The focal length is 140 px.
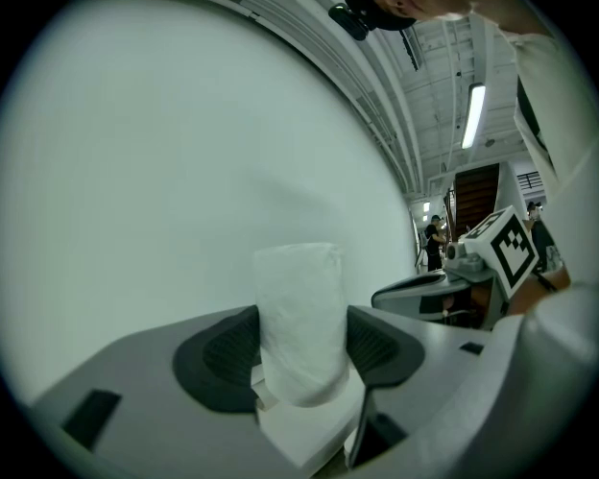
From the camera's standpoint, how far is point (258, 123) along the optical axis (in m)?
0.31

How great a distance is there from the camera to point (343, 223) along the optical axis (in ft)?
1.71

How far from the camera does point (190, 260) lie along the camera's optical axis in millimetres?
188

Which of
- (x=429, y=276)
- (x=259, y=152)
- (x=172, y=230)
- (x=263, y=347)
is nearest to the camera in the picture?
(x=263, y=347)

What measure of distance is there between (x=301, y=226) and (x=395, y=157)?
6.976 ft

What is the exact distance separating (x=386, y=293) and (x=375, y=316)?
4.17 inches

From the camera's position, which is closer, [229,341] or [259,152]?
[229,341]

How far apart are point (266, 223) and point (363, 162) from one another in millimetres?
928

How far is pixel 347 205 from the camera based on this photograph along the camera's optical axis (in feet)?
1.87

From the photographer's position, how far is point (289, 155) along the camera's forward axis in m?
0.37

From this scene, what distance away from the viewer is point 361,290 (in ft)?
1.85

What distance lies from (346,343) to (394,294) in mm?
98

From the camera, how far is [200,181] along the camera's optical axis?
0.684 feet

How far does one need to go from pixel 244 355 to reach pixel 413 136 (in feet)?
7.33

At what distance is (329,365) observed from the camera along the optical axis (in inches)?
2.93

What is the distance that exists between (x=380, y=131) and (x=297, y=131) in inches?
64.80

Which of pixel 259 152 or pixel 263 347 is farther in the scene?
pixel 259 152

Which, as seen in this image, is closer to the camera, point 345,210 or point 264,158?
point 264,158

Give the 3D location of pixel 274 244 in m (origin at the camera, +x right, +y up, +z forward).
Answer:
(-0.053, -0.010, 0.299)

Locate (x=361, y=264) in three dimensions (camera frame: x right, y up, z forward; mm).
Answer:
(266, -108, 591)

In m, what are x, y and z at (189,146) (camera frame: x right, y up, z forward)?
(-0.197, 0.166, 0.195)

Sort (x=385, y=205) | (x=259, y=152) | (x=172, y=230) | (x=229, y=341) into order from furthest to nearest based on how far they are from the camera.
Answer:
(x=385, y=205) → (x=259, y=152) → (x=172, y=230) → (x=229, y=341)

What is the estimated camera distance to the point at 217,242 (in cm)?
22.1
